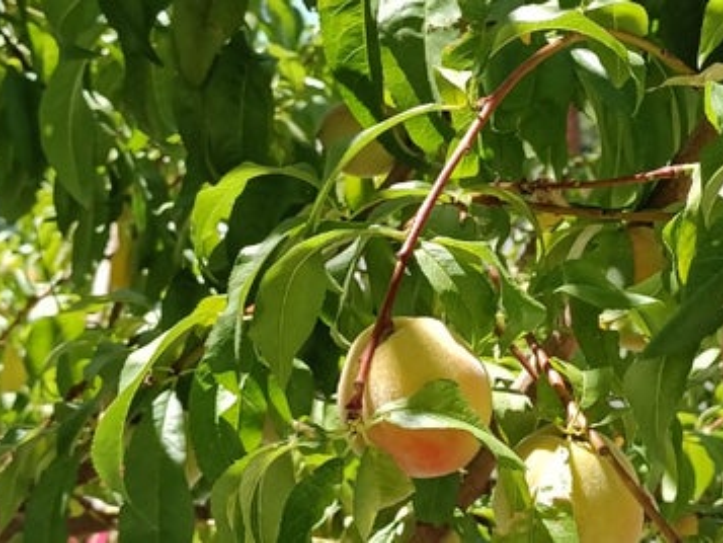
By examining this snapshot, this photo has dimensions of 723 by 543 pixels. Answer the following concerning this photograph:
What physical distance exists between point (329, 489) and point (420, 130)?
0.64ft

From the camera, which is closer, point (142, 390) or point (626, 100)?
point (626, 100)

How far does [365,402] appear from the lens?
22.2 inches

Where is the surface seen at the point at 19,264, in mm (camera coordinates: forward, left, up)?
(2103, 460, 10)

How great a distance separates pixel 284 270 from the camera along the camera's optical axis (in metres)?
0.61

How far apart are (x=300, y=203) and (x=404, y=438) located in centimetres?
40

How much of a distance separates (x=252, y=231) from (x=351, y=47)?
216 mm

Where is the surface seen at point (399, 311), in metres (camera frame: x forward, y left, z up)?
(0.75, -0.02, -0.02)

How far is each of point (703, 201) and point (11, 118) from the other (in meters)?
0.83

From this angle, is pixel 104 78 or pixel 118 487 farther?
pixel 104 78

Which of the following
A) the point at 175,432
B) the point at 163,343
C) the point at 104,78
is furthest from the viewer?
the point at 104,78

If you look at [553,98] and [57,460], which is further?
[57,460]

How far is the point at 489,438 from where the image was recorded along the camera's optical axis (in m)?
0.50

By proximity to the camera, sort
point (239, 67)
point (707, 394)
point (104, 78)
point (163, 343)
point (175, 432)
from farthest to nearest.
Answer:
point (707, 394) > point (104, 78) > point (239, 67) > point (175, 432) > point (163, 343)

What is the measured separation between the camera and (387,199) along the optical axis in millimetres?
681

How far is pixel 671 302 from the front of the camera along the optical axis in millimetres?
655

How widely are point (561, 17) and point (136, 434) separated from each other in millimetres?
326

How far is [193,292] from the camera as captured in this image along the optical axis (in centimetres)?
108

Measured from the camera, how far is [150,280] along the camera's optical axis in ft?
4.15

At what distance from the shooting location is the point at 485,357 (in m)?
0.85

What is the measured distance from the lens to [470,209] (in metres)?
0.77

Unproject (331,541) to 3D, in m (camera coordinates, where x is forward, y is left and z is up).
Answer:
(1.02, 0.02, -0.18)

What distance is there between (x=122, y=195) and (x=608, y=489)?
2.58 feet
